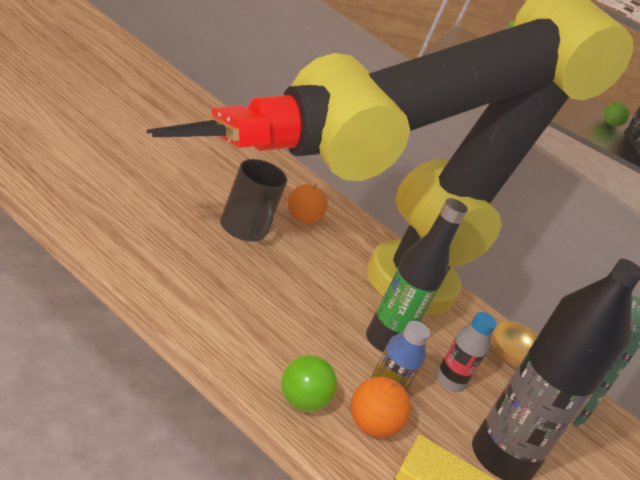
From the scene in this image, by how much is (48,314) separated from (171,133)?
4.880 feet

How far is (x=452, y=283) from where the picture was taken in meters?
1.435

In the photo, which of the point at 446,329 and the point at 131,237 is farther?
the point at 446,329

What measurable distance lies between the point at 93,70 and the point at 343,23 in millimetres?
497

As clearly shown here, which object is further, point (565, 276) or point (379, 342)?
point (565, 276)

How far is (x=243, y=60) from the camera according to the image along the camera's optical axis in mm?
2034

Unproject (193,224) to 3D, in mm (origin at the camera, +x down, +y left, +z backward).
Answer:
(-22, 180, -1385)

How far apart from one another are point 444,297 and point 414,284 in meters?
0.169

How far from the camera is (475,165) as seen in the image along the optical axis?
130.8 cm

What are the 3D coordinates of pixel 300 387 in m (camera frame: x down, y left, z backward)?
(0.170, 0.022, -1.120)

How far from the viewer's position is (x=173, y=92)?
1675 millimetres

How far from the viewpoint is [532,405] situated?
1128mm

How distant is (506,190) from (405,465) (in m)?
0.763

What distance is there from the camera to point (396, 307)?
1.266 meters

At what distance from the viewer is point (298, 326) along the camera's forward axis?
50.59 inches

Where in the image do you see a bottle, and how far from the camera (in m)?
[404,355], 1.181 m

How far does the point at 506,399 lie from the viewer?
1.161m

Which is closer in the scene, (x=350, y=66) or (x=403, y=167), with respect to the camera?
(x=350, y=66)
